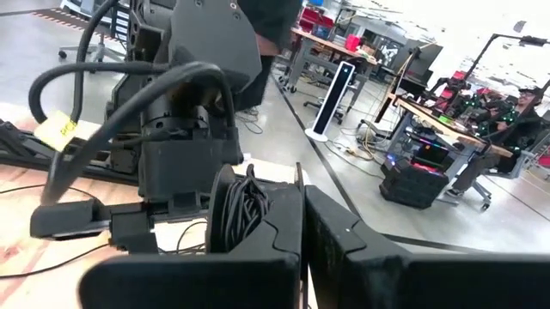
> Quick one: depth of the point at <206, 20>? Reply in plain English.
Close to 0.18 metres.
> What depth does the camera see the point at <455, 15> at? Reply in plain English.
Approximately 4.00 metres.
> Verify: the point at <402, 21> has smaller depth from the camera than the point at <424, 236>. Write 1 for yes and 0 for no.
0
